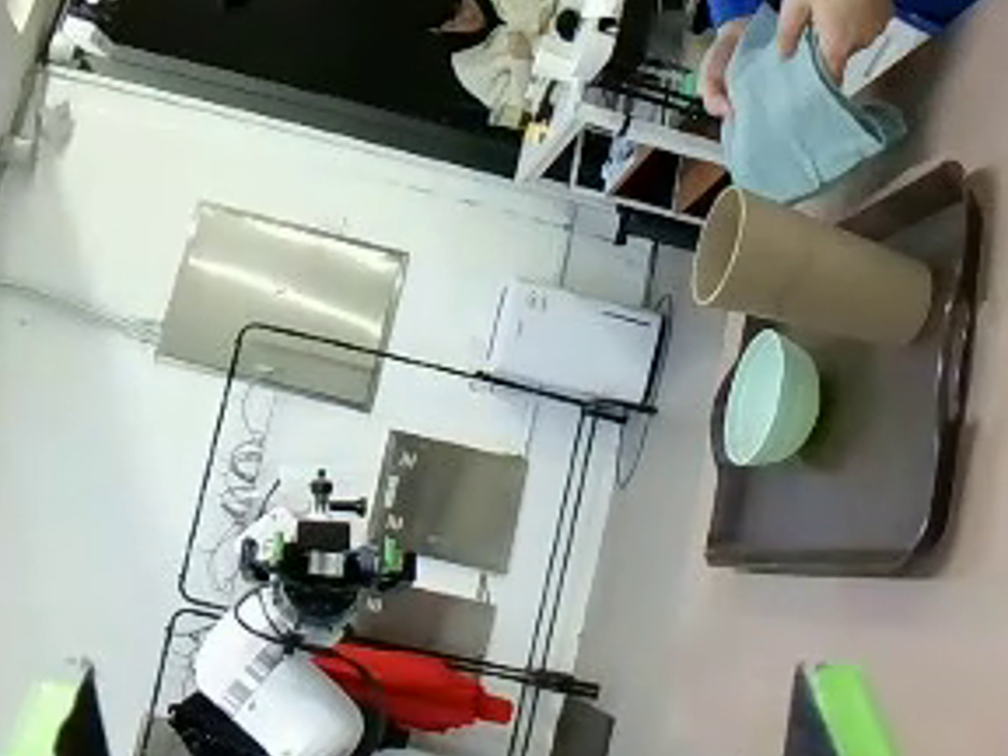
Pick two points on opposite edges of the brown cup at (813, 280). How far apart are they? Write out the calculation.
Actual size ≈ 7.0 cm
Edge pixels: (802, 326), (826, 227)
Apparent size = √((826 − 802)² + (326 − 227)²) = 102 px
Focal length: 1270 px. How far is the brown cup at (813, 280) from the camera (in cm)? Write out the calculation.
Depth = focal length × actual size / apparent size = 1270 × 7.0 / 102 = 87.2 cm
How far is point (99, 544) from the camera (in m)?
4.137
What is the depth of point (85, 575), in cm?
411.6
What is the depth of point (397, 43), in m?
4.511
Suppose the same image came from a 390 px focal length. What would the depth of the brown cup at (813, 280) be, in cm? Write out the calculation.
Depth = focal length × actual size / apparent size = 390 × 7.0 / 102 = 26.8 cm
